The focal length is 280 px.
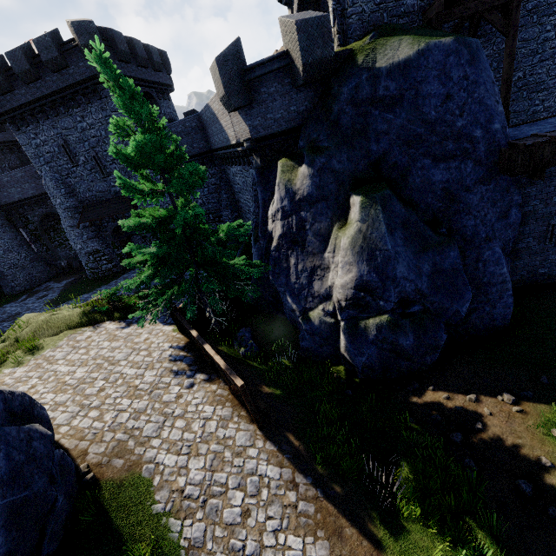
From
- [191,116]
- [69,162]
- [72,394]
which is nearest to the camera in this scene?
[72,394]

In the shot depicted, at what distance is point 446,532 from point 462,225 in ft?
28.7

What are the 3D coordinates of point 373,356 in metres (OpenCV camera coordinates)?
(3.38, 2.77, 9.79)

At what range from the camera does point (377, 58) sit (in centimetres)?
1008

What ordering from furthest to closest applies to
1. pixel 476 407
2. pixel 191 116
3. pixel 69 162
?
pixel 69 162 > pixel 191 116 > pixel 476 407

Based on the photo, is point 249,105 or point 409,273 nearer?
point 409,273

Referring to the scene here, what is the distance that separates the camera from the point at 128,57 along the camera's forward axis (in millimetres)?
21203

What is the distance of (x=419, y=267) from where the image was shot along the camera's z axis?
922 centimetres

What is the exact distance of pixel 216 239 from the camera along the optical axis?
10531mm

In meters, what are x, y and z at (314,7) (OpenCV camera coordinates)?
(1.76, -12.92, 13.27)

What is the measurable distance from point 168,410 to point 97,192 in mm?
22675

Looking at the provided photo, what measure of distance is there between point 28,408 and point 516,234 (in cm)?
1603

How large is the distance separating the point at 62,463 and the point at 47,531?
3.85 ft

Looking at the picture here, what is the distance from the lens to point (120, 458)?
24.9ft

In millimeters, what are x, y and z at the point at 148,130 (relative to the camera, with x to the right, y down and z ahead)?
(-4336, -4916, 9281)

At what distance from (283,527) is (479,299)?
938 cm

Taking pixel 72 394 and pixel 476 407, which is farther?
pixel 72 394

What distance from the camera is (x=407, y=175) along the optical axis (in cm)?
988

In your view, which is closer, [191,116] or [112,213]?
[191,116]

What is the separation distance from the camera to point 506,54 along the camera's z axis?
1098 cm

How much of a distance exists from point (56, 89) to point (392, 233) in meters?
25.4

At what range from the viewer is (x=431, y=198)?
9.77 m

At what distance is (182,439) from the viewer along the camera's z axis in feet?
26.3
